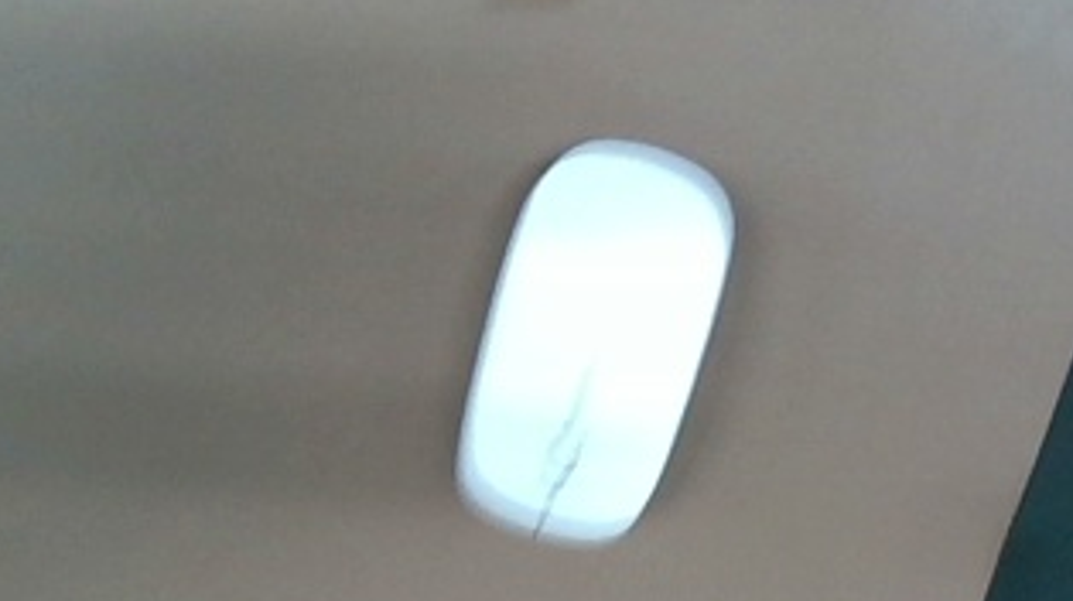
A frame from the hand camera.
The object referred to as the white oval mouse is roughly 0.121 m long.
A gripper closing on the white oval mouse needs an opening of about 0.061 m.
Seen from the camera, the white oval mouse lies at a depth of 0.368 m.
